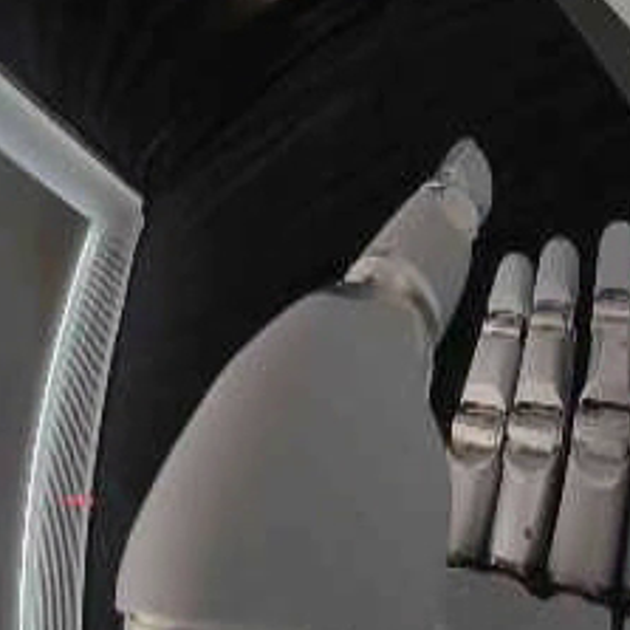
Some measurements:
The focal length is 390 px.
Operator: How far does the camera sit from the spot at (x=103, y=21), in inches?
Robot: Maybe 46.8 inches.
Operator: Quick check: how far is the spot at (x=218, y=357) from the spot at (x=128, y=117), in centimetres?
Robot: Approximately 101.3 centimetres.
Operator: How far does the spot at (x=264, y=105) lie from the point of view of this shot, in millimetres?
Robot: Somewhere near 1425 millimetres.
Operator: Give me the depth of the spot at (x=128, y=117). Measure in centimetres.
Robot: It's 154.3 centimetres away.
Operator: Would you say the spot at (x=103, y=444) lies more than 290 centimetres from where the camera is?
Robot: Nope.
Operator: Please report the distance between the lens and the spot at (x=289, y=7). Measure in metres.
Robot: 1.188 metres.
